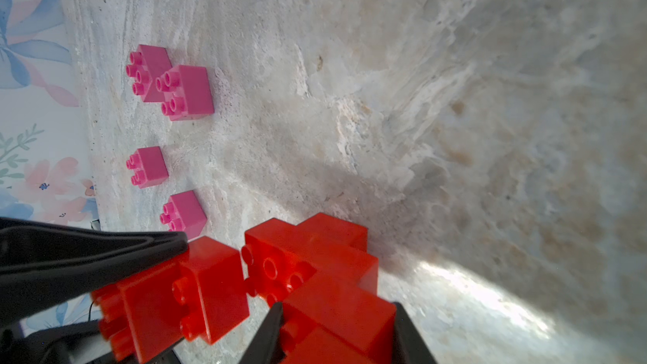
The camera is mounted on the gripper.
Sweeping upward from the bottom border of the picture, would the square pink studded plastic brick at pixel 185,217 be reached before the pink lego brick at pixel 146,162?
Yes
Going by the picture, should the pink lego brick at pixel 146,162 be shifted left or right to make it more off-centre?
Left
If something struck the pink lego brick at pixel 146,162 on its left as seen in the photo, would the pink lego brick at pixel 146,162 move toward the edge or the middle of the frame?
The middle
